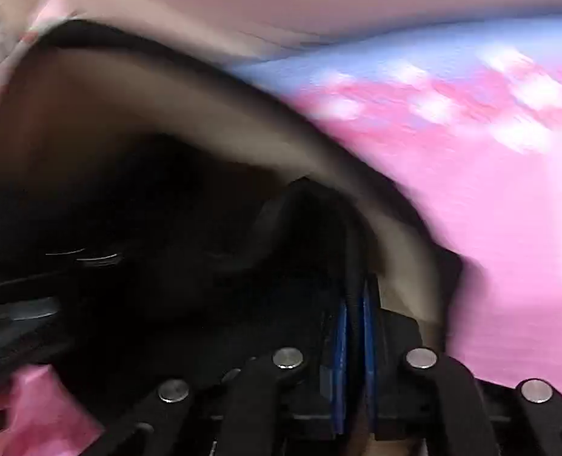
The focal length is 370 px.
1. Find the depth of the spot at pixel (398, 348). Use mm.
83 mm
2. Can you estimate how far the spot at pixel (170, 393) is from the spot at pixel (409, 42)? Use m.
0.381 m
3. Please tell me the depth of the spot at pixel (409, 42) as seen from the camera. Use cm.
33.6 cm
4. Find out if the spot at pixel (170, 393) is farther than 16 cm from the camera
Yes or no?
no
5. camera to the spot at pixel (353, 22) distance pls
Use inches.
14.6 in
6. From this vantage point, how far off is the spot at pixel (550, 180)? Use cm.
17.3 cm
